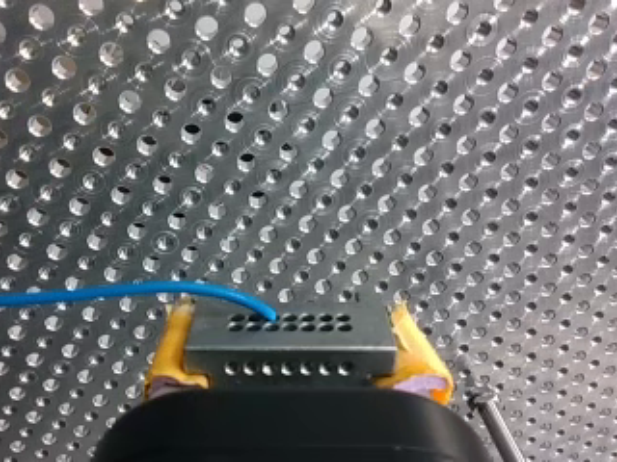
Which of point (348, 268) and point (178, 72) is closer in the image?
point (178, 72)

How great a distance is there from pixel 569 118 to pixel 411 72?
80 millimetres

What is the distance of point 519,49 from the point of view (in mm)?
257

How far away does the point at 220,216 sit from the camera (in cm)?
27.7

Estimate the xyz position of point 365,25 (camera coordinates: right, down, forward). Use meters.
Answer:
(0.023, -0.084, 0.242)

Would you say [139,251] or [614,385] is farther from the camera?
[614,385]

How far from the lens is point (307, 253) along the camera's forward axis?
11.63 inches

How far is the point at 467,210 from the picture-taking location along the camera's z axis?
297mm

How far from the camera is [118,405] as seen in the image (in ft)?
1.088

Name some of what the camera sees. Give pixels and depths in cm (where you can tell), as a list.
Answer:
- perforated table (446,145): 27.5 cm
- grey connector (292,345)
- blue cable (107,289)

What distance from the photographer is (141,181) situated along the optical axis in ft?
0.862

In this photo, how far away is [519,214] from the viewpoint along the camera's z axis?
0.301 metres

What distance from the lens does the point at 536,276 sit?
324mm

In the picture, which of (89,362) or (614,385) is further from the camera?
(614,385)

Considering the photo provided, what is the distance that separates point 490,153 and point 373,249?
2.86 inches

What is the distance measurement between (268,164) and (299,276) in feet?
0.221

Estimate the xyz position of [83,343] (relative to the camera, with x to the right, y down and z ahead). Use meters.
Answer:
(-0.121, 0.061, 0.305)

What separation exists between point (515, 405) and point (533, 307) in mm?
78
